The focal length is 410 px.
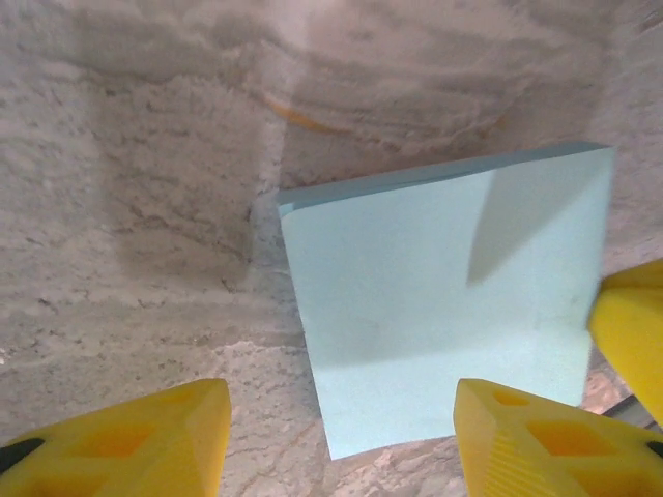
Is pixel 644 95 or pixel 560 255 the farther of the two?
pixel 644 95

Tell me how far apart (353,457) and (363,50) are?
0.128 meters

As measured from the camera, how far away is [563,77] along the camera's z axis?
0.412ft

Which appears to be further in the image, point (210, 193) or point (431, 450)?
point (431, 450)

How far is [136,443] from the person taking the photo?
0.074 meters

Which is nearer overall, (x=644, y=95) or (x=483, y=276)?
(x=483, y=276)

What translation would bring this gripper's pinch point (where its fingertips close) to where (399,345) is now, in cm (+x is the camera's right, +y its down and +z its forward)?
(1.6, -0.9, 1.3)

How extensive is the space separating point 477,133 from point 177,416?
0.105 metres

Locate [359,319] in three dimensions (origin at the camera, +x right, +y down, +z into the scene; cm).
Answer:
(0.8, 1.7, 10.0)

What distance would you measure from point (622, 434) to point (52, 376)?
0.109 m

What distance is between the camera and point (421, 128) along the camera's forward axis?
4.28 inches

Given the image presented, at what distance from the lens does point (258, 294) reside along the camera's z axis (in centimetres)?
10.3

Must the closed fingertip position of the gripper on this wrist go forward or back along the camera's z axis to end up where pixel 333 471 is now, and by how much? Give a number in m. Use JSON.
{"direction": "forward", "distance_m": 0.046}

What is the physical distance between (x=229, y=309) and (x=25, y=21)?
0.221 ft

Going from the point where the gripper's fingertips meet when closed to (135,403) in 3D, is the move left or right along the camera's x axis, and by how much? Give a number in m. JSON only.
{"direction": "left", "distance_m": 0.039}

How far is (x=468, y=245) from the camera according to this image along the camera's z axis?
9.7 centimetres

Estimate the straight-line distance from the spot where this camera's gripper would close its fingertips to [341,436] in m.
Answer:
0.031

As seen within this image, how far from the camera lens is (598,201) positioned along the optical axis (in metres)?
0.098

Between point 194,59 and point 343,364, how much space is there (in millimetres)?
78

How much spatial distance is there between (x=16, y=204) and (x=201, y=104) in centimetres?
3.9

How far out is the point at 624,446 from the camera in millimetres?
62

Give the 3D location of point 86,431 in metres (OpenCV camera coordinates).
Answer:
(-0.041, 0.031, 0.068)

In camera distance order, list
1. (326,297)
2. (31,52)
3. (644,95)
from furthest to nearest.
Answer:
(644,95) → (326,297) → (31,52)

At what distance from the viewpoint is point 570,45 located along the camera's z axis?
0.401 ft

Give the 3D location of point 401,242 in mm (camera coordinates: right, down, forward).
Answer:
(17, -1, 94)

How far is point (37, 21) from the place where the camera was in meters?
0.067

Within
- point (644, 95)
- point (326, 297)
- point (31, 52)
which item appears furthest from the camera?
point (644, 95)
